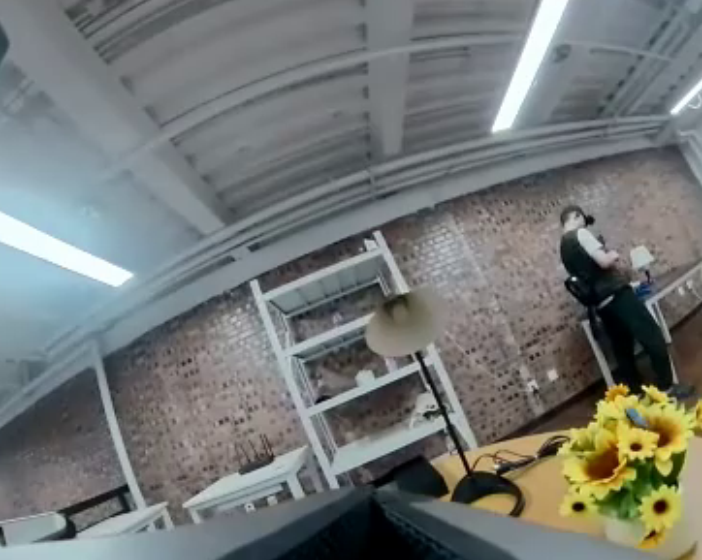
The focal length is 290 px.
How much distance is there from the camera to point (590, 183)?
295.2 centimetres

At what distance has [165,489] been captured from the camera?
7.447 feet

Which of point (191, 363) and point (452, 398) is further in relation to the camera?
point (191, 363)

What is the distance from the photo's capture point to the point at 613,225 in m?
2.735

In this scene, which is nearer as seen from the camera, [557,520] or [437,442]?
[557,520]

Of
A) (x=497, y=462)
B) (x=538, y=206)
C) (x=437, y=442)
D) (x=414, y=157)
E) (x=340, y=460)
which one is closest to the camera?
(x=497, y=462)

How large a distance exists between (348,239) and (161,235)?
5.806 ft

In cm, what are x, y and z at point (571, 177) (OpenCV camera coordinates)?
(259.6, -135.4, 300.1)

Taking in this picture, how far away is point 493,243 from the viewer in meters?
2.796

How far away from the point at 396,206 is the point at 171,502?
3.836 meters

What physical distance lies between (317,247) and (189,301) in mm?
1437

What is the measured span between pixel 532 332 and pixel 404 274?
53.55 inches

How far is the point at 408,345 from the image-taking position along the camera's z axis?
0.498m

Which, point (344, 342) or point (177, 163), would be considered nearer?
point (177, 163)

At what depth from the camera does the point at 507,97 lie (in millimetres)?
1803

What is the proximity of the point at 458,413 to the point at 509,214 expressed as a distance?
221.0 cm

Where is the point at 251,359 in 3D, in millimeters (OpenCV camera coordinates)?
(-950, 723, 2618)

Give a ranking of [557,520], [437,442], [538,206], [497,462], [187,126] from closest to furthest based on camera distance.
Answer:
1. [557,520]
2. [497,462]
3. [187,126]
4. [437,442]
5. [538,206]

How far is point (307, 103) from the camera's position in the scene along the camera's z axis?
83.25 inches

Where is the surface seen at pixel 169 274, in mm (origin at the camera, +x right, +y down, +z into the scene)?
(-1736, -107, 2624)

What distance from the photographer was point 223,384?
2.569 metres

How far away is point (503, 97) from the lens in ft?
5.965

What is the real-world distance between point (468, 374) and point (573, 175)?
279.2 centimetres
